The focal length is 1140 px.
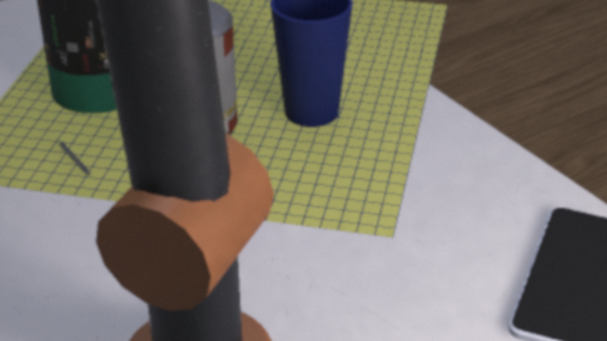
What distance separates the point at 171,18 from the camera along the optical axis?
569 millimetres

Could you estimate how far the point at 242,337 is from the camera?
747mm

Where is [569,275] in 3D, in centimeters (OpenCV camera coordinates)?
(19.5, 7.7, 83.3)

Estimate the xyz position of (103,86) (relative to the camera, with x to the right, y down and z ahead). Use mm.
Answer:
(-178, -74, 1008)

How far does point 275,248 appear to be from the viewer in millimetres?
872

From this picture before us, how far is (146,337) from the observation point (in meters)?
0.75

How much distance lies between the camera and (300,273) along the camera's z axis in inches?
33.42

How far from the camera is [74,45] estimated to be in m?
0.98

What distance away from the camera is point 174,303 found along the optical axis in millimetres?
655

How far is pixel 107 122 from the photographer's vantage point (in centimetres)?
101.2

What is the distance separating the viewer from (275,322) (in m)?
0.81
